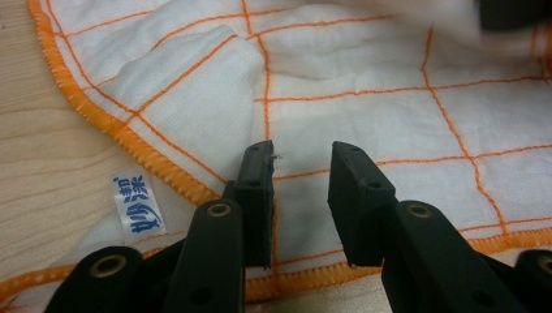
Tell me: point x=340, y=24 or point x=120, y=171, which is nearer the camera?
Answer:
Point x=120, y=171.
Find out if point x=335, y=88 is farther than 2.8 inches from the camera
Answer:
Yes.
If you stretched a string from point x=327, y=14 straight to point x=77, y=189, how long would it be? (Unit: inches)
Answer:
5.7 inches.
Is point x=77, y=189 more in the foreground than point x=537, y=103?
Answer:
Yes.
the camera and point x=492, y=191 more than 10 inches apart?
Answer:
No.
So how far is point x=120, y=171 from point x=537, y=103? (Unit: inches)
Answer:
8.8 inches.
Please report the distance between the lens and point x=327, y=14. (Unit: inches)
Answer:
6.0 inches.
